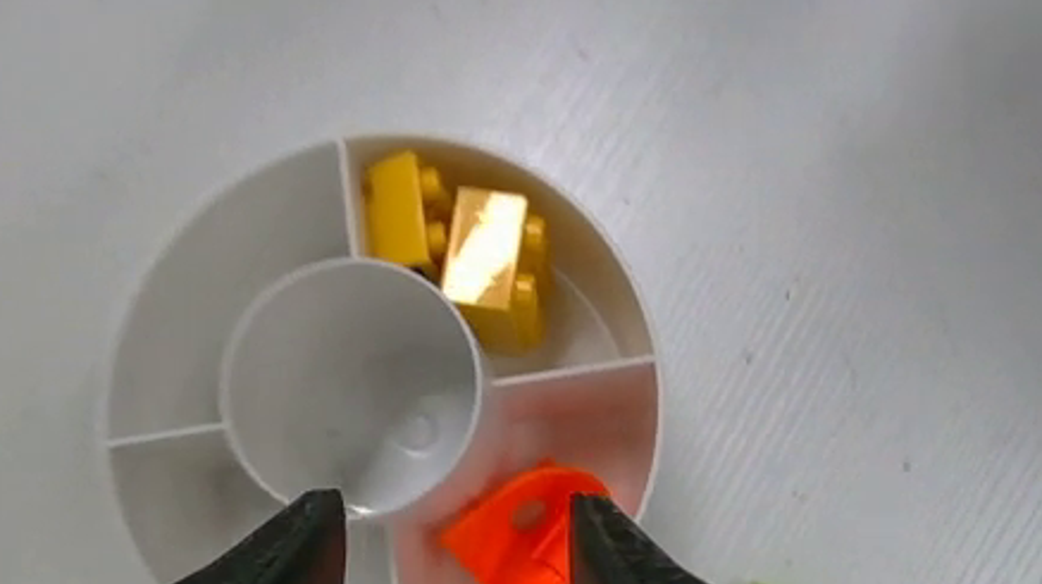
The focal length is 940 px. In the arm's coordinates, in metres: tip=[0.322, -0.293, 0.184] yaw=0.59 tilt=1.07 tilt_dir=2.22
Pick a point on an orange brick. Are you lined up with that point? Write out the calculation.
Orange brick: pixel (523, 535)
Where the gripper would land, going straight down: (514, 538)
Offset right in the picture ≈ 0.003 m
Offset up in the picture ≈ 0.001 m
Picture right, in the arm's axes = (cos(yaw), sin(yaw)) = (cos(0.59), sin(0.59)) = (0.831, 0.556)
Picture up, in the arm's axes = (-sin(yaw), cos(yaw)) = (-0.556, 0.831)
Move = offset right × picture right + offset up × picture up = 0.003 × (0.831, 0.556) + 0.001 × (-0.556, 0.831) = (0.002, 0.002) m
Goal = tip + move = (0.322, -0.293) + (0.002, 0.002) = (0.324, -0.291) m
Distance to move = √(0.002² + 0.002²) = 0.003 m
Lined up (within 0.02 m)? 0.003 < 0.02, so yes
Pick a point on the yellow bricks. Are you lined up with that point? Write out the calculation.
Yellow bricks: pixel (468, 253)
Where the gripper would land, going straight down: (514, 538)
Offset right in the picture ≈ -0.006 m
Offset up in the picture ≈ 0.072 m
Picture right, in the arm's axes = (cos(yaw), sin(yaw)) = (cos(0.59), sin(0.59)) = (0.831, 0.556)
Picture up, in the arm's axes = (-sin(yaw), cos(yaw)) = (-0.556, 0.831)
Move = offset right × picture right + offset up × picture up = -0.006 × (0.831, 0.556) + 0.072 × (-0.556, 0.831) = (-0.045, 0.056) m
Goal = tip + move = (0.322, -0.293) + (-0.045, 0.056) = (0.277, -0.237) m
Distance to move = √((-0.045)² + 0.056²) = 0.072 m
Lined up (within 0.02 m)? 0.072 ≥ 0.02, so no
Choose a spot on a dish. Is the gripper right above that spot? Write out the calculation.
Dish: pixel (146, 337)
Where the gripper would land, going straight down: (514, 538)
Offset right in the picture ≈ -0.096 m
Offset up in the picture ≈ 0.055 m
Picture right, in the arm's axes = (cos(yaw), sin(yaw)) = (cos(0.59), sin(0.59)) = (0.831, 0.556)
Picture up, in the arm's axes = (-sin(yaw), cos(yaw)) = (-0.556, 0.831)
Move = offset right × picture right + offset up × picture up = -0.096 × (0.831, 0.556) + 0.055 × (-0.556, 0.831) = (-0.110, -0.008) m
Goal = tip + move = (0.322, -0.293) + (-0.110, -0.008) = (0.212, -0.301) m
Distance to move = √((-0.110)² + (-0.008)²) = 0.110 m
Lined up (within 0.02 m)? 0.110 ≥ 0.02, so no
